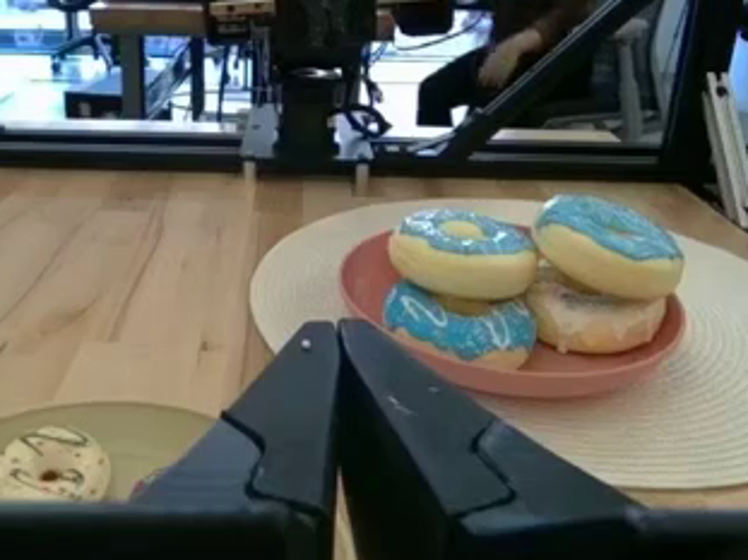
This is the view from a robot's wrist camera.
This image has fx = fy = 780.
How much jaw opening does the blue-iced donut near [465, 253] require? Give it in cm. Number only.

7.9

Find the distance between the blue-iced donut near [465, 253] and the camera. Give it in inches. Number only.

16.5

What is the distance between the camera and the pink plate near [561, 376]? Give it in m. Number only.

0.384

